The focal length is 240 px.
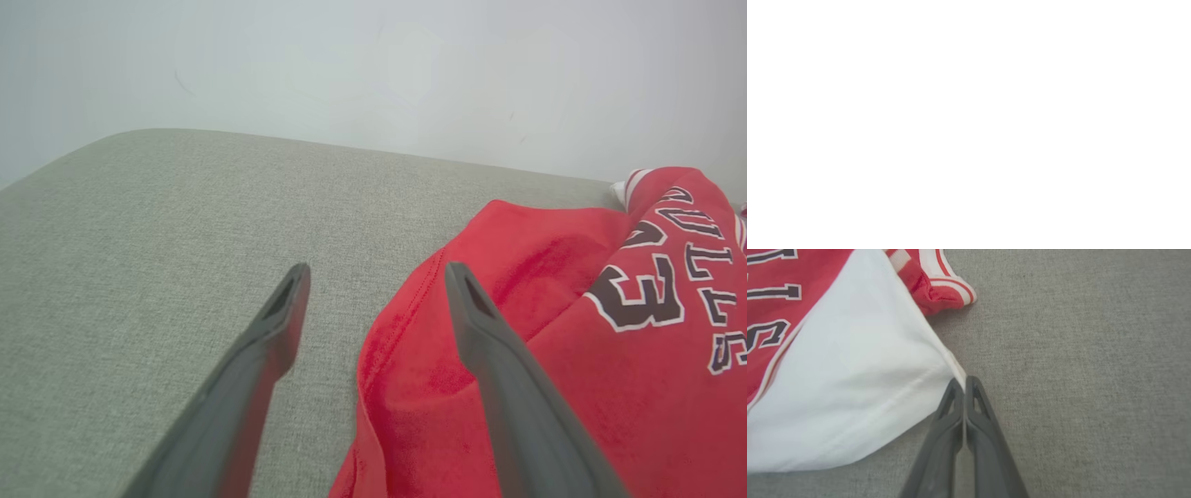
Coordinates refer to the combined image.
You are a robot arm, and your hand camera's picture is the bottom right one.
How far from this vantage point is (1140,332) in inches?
5.29

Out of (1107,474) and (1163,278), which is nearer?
(1107,474)

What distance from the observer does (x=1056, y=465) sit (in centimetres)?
10.6

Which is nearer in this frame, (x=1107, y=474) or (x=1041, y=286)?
(x=1107, y=474)

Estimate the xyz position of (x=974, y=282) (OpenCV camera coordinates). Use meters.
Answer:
(0.004, -0.071, 0.182)

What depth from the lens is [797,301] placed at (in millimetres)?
187

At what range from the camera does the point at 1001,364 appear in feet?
0.455

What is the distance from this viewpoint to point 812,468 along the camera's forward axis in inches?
4.72

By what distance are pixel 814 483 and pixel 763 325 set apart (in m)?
0.137

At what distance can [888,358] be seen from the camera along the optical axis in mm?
115

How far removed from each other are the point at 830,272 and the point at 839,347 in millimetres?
111

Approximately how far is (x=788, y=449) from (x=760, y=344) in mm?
104

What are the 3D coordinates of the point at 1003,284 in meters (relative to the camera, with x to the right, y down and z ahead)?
(0.026, -0.066, 0.175)

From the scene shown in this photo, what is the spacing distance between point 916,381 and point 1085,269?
0.482 ft

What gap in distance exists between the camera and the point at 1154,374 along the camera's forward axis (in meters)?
0.119

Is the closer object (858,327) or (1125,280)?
(858,327)

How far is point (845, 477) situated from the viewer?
117 millimetres
